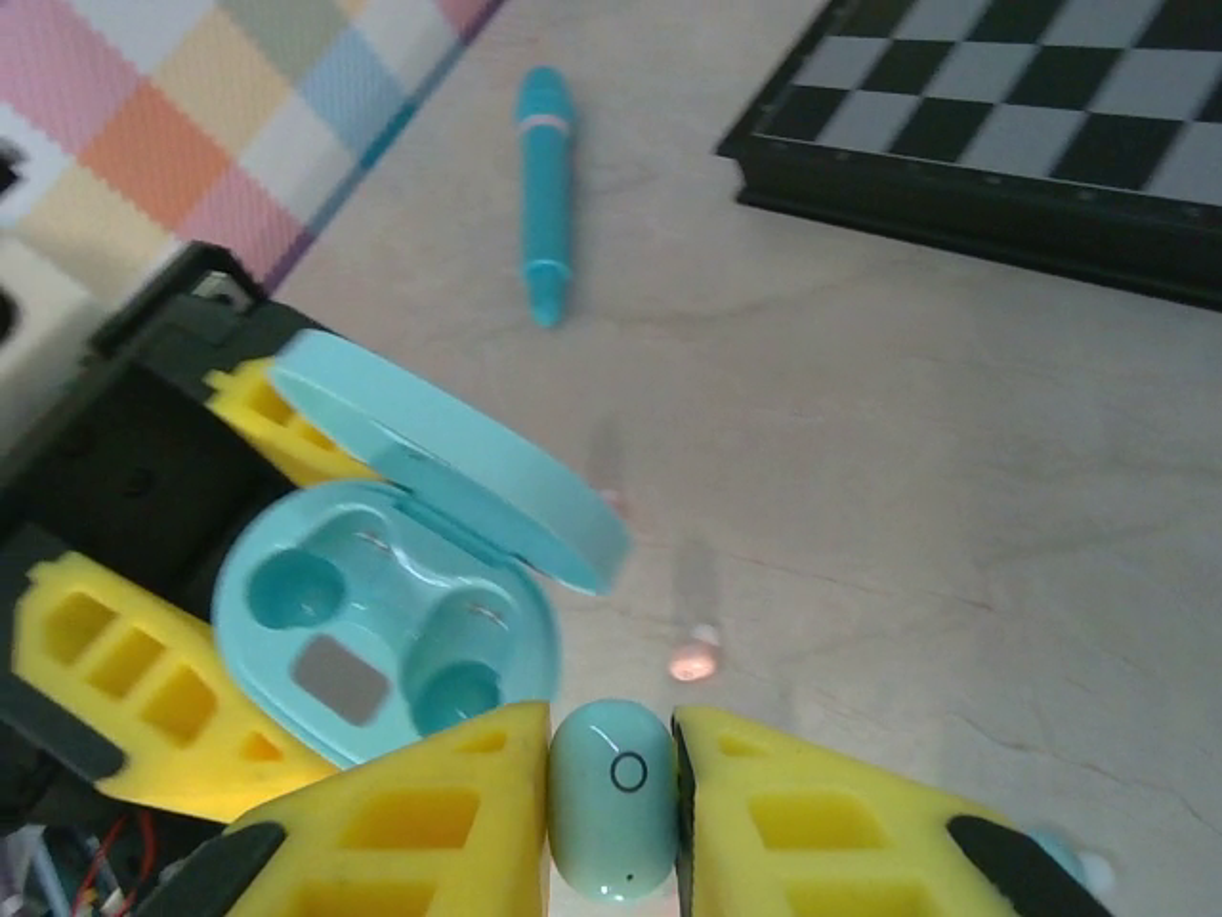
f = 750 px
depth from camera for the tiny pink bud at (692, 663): 335 millimeters
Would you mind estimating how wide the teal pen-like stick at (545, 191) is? 34 millimeters
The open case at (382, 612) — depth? 118 millimeters
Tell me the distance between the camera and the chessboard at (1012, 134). 351 millimeters
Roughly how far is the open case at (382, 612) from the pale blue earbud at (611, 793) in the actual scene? 53 millimeters
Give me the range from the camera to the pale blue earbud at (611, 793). 79 millimeters
